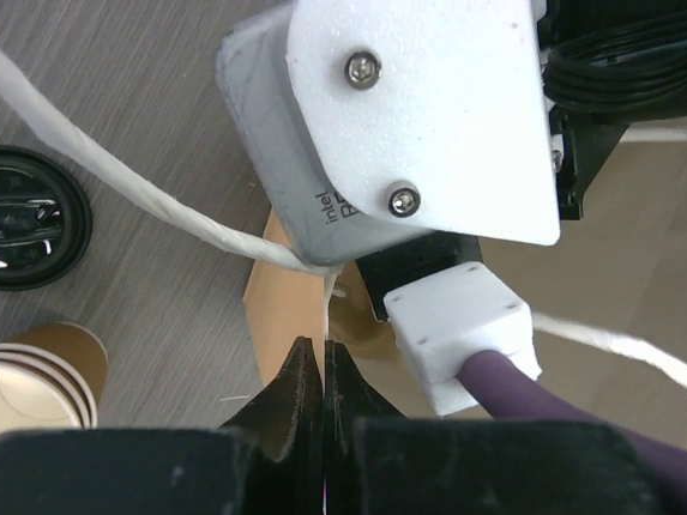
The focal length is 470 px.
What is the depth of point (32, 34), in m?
0.297
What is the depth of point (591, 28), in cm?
10.6
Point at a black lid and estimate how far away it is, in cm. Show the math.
Pixel: (19, 216)
Endpoints: (19, 149), (19, 290)
Size in the image = 290 − 149 = 141 px
Real size ≈ 8.7 cm
Depth = focal length × real size ÷ size in the image = 470 × 8.7 ÷ 141 = 29.0 cm
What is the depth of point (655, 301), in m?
0.449
